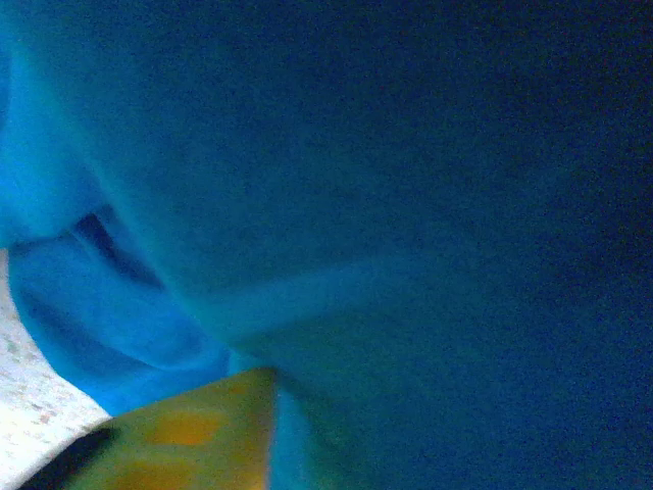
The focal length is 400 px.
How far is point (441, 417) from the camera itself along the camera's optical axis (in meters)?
0.069

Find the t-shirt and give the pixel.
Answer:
(408, 184)

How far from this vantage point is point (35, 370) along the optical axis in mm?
198

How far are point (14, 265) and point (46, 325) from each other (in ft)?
0.102

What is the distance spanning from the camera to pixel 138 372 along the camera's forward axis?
0.628ft

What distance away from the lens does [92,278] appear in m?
0.184

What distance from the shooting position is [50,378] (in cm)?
19.8

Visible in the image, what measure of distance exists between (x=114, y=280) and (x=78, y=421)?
0.078 m

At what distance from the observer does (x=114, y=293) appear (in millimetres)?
185

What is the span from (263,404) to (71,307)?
0.160 m

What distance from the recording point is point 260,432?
67 millimetres

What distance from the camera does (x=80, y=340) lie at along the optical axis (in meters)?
0.189

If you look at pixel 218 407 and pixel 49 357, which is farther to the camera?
pixel 49 357

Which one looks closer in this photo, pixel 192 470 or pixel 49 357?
pixel 192 470

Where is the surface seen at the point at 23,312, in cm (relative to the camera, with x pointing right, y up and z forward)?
(-14.4, -3.3, 18.7)

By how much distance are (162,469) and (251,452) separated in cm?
1.3

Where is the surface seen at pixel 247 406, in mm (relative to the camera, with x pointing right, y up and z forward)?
(-14, -30, 72)
